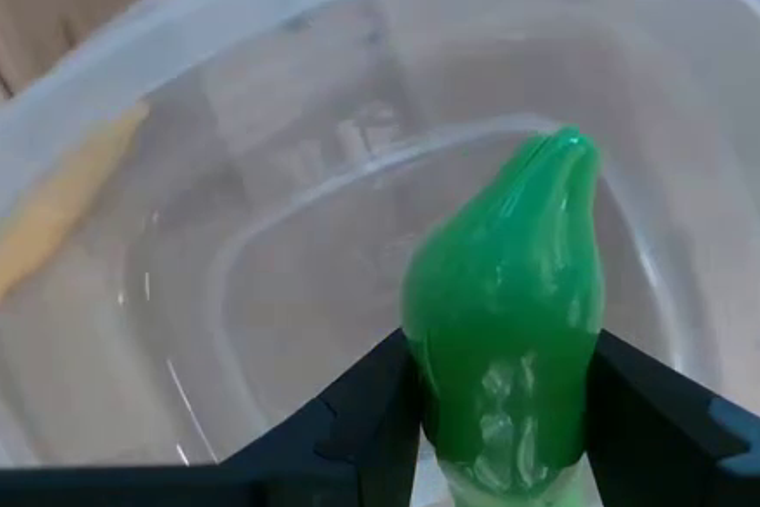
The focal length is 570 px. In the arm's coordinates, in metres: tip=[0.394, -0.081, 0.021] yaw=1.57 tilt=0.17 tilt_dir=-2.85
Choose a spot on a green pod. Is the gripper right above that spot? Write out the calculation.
Green pod: pixel (505, 356)
Spot straight below the gripper: (503, 351)
Error right in the picture ≈ -0.001 m
Error up in the picture ≈ 0.008 m
Picture right, in the arm's axes = (cos(yaw), sin(yaw)) = (cos(1.57), sin(1.57)) = (0.001, 1.000)
Picture up, in the arm's axes = (-sin(yaw), cos(yaw)) = (-1.000, 0.001)
Move = error right × picture right + error up × picture up = -0.001 × (0.001, 1.000) + 0.008 × (-1.000, 0.001) = (-0.008, -0.001) m
Target = tip + move = (0.394, -0.081) + (-0.008, -0.001) = (0.386, -0.082) m
Length of the move = √((-0.008)² + (-0.001)²) = 0.008 m
Lined up (within 0.02 m)? 0.008 < 0.02, so yes
